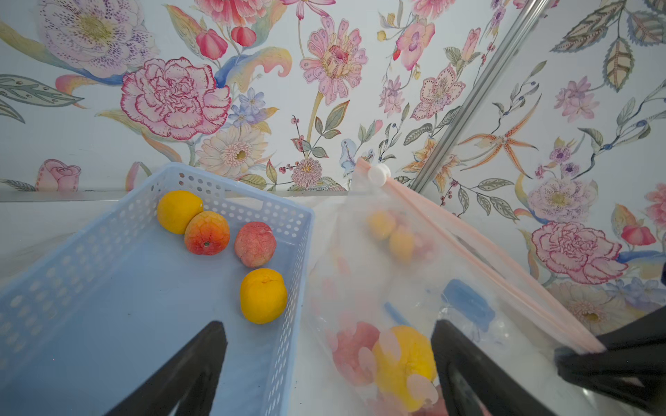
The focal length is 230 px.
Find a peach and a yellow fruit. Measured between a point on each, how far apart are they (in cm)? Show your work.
Peach: at (255, 244), depth ~ 35.9 cm
Yellow fruit: at (179, 205), depth ~ 35.0 cm
Offset in the image plane ~ 12.5 cm
Depth offset = 35.9 - 35.0 = 0.9 cm
Straight-line distance = sqrt(offset in the image plane**2 + depth offset**2) = sqrt(12.5**2 + 0.9**2) = 12.5 cm
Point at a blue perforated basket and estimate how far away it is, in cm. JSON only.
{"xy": [114, 301], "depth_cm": 28.1}
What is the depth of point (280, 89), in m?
0.47
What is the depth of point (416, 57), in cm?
56.8
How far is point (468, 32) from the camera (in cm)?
58.4
